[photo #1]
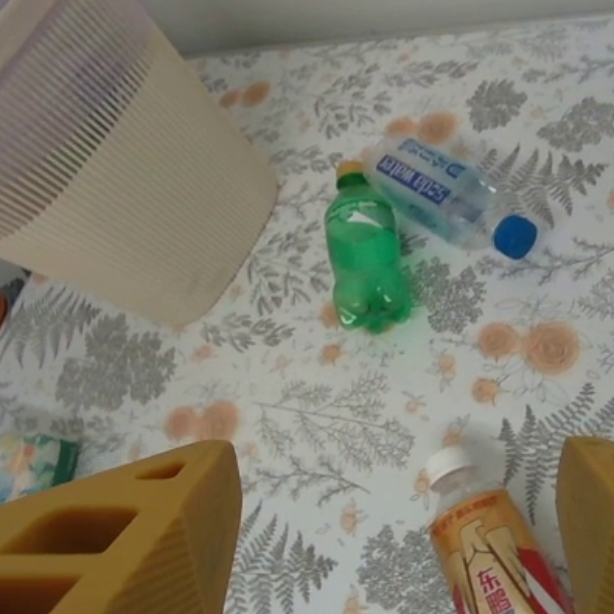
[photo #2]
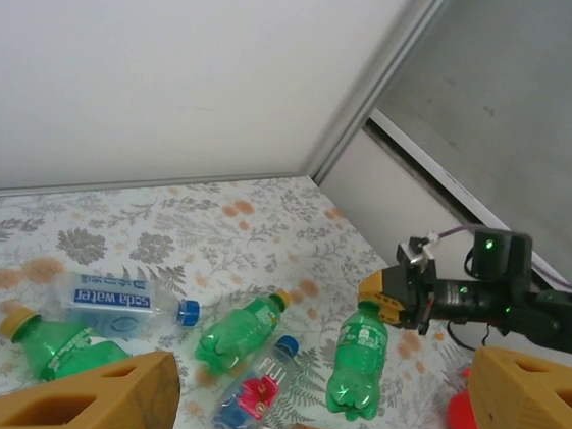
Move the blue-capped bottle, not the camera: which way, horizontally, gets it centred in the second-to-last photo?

left

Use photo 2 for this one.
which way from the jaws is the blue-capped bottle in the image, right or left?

left

